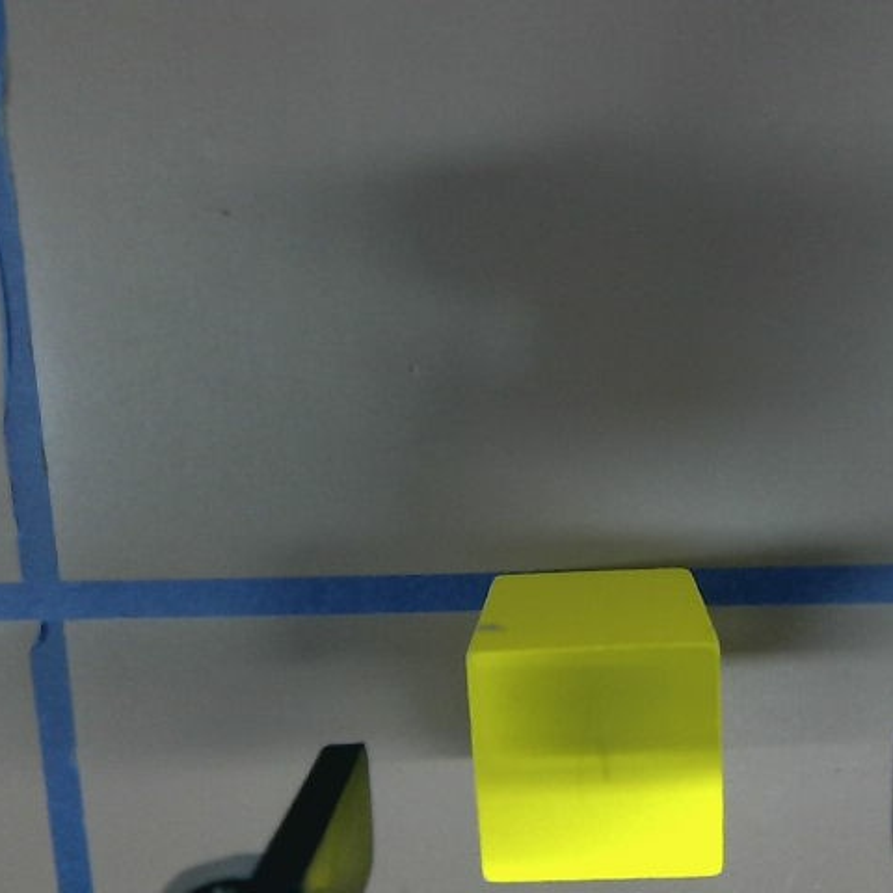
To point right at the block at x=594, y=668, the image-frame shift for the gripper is up.
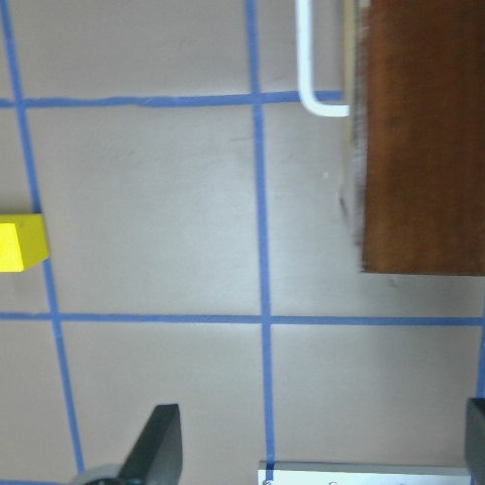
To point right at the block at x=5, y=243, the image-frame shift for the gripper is up.
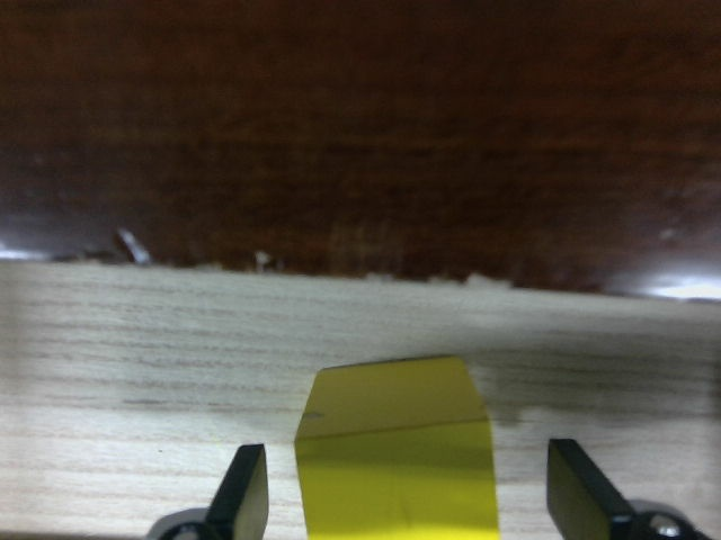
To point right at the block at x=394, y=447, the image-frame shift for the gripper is up.
